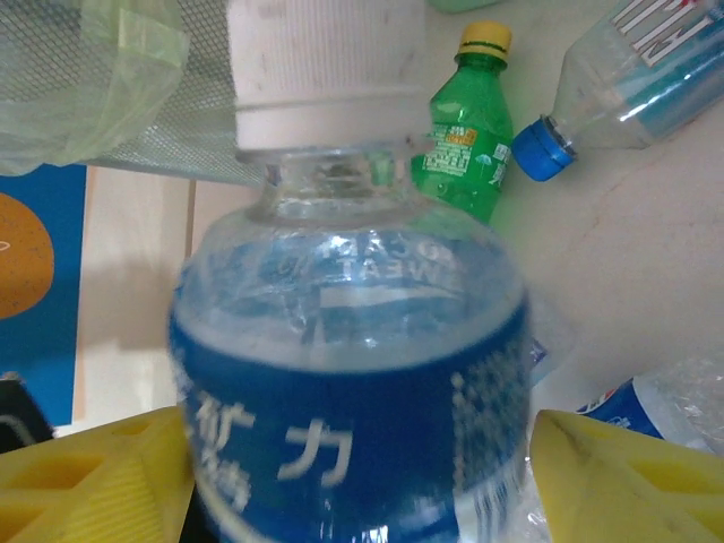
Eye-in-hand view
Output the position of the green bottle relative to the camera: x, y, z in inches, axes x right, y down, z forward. 2.3, -2.2, 9.9
